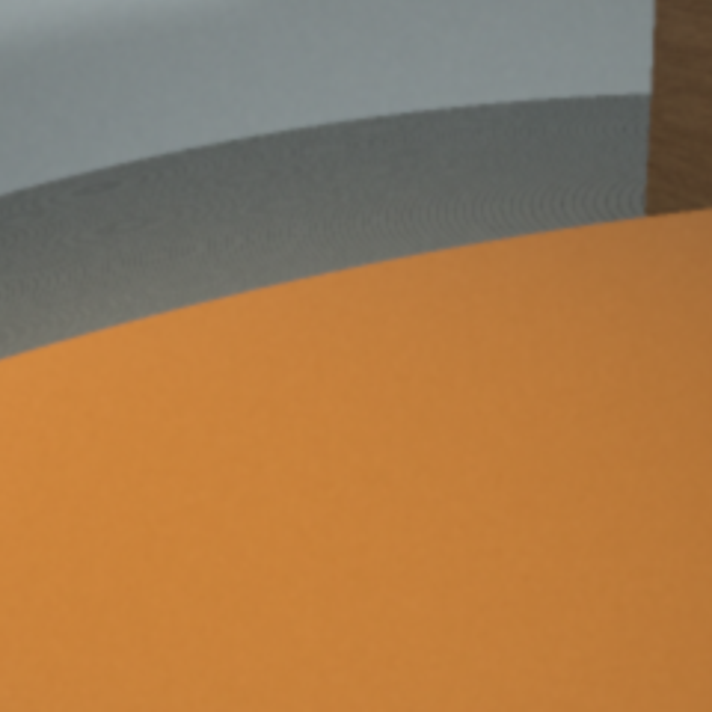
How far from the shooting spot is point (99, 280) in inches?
105.71

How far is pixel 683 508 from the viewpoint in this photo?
27.1cm

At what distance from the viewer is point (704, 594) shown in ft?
0.76

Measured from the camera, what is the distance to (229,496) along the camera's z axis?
0.30 metres

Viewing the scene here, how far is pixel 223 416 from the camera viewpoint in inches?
13.95

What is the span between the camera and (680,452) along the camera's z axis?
0.990 ft
